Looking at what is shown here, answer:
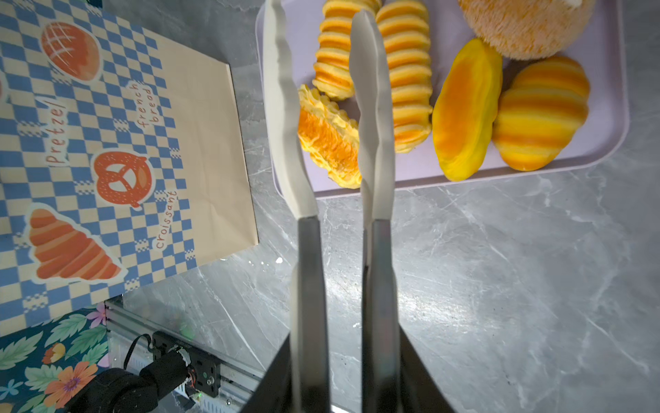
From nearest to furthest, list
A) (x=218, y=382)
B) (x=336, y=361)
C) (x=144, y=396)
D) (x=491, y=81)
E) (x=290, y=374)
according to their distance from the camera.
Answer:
1. (x=290, y=374)
2. (x=491, y=81)
3. (x=336, y=361)
4. (x=144, y=396)
5. (x=218, y=382)

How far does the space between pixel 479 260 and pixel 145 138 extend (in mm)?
379

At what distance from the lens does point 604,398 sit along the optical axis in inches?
8.82

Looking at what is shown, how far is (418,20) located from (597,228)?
25.5 centimetres

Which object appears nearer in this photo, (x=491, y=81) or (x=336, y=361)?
(x=491, y=81)

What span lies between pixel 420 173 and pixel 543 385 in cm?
24.5

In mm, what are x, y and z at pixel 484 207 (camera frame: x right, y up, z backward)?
(151, -8, -253)

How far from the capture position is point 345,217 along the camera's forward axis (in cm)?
31.7

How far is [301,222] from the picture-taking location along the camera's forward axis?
6.9 centimetres

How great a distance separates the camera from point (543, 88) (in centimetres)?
18.9

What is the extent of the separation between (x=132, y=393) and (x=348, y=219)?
43.1 cm

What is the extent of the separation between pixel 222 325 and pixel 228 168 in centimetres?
28.8

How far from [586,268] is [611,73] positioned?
0.169m

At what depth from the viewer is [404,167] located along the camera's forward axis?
0.921 ft

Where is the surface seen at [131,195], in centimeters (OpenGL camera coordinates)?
(-20.9, 0.3, -22.5)

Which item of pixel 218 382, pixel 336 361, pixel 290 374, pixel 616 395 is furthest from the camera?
pixel 218 382

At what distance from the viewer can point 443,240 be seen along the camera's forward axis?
27.1 cm

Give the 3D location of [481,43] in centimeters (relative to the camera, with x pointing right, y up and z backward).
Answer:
(12.2, 13.2, -20.9)

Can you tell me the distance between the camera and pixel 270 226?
0.369m

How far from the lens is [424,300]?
0.284m

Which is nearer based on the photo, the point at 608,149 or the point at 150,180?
the point at 608,149

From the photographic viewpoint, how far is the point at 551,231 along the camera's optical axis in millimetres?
231
